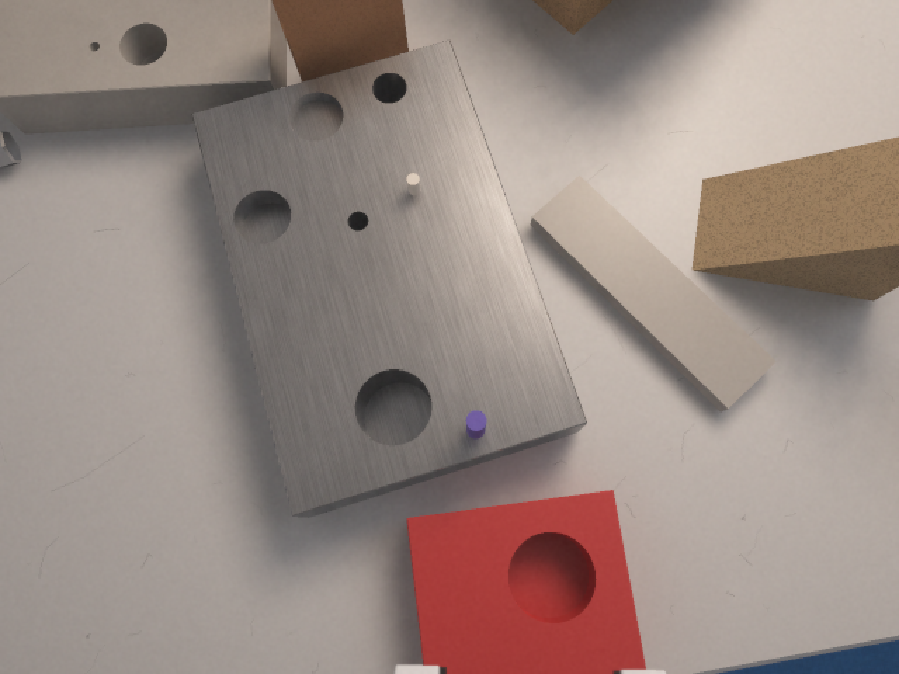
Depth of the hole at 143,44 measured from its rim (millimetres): 21 mm
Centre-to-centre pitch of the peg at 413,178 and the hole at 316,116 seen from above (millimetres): 57 mm
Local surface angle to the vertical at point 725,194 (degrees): 46 degrees
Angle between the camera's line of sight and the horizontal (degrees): 75 degrees
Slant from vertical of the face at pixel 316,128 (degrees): 90 degrees
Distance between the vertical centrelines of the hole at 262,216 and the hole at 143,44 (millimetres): 104 mm
